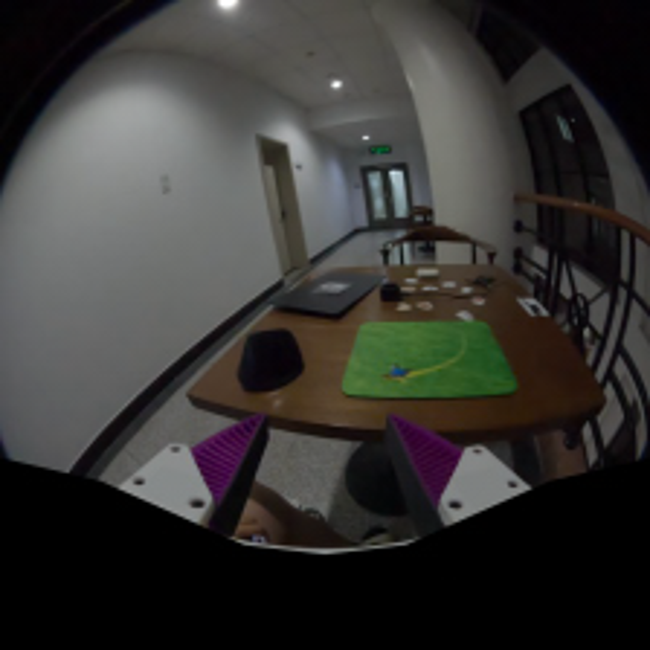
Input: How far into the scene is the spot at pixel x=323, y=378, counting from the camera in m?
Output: Estimated at 0.38 meters.
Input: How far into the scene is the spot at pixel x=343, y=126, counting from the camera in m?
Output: Estimated at 3.82 meters.
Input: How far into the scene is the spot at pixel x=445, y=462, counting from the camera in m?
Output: Estimated at 0.09 meters.
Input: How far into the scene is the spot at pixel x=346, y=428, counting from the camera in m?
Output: Estimated at 0.29 meters.
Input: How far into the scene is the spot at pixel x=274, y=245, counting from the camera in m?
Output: Estimated at 3.10 meters.
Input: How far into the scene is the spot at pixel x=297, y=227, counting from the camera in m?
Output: Estimated at 3.70 meters.
